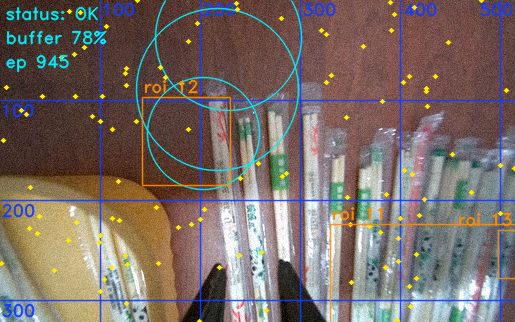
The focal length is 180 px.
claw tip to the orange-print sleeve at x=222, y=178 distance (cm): 6.7
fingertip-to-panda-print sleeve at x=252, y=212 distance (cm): 5.7
